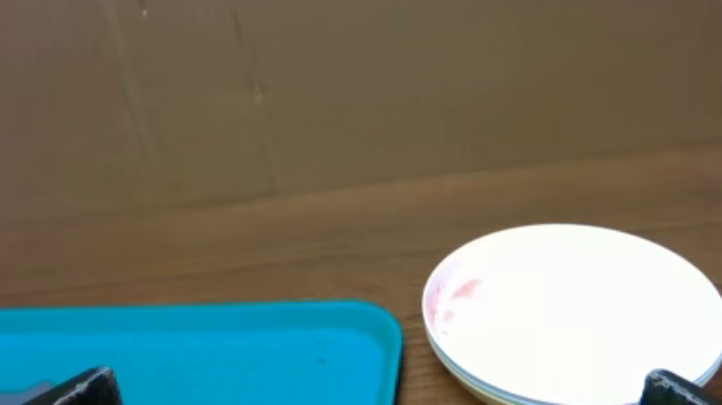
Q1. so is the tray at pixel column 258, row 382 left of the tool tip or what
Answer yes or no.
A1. Yes

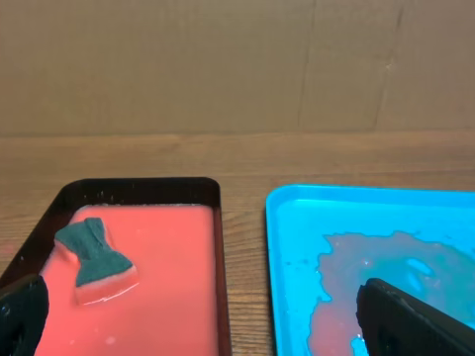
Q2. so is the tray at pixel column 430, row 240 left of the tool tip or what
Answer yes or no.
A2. No

